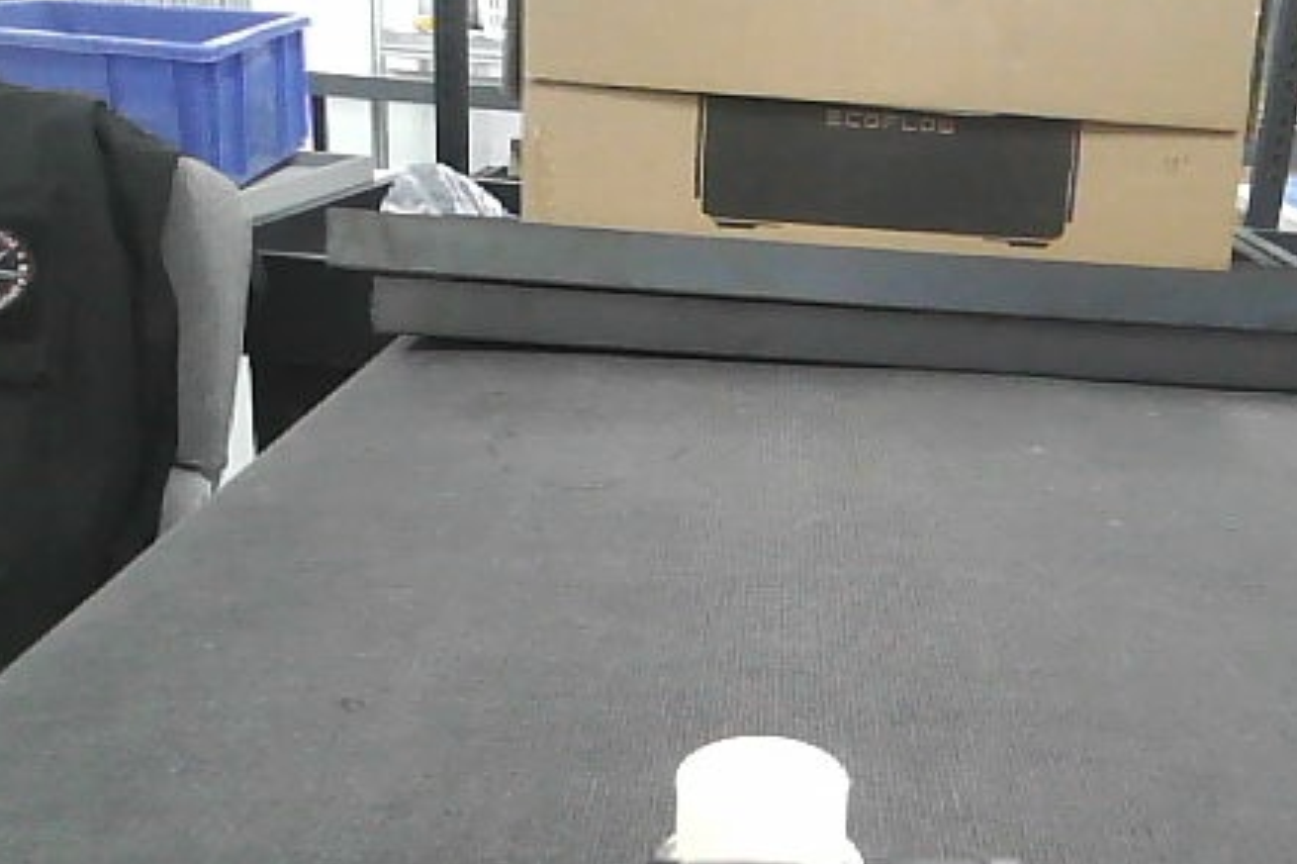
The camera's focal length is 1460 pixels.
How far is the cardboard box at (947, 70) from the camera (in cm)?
93.5
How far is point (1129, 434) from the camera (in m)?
0.843
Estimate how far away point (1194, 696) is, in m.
0.523
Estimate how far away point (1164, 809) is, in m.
0.450
